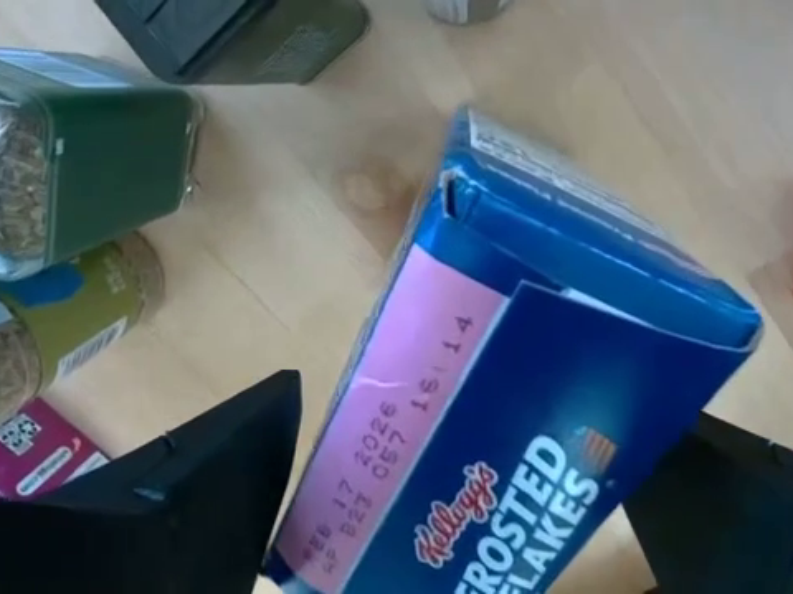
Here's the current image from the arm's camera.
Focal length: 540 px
| Vertical gripper aim correction toward the blue cereal box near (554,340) (wrist cam) | up |
| Gripper-view vertical move to the green-lidded jar near (52,139) | up |
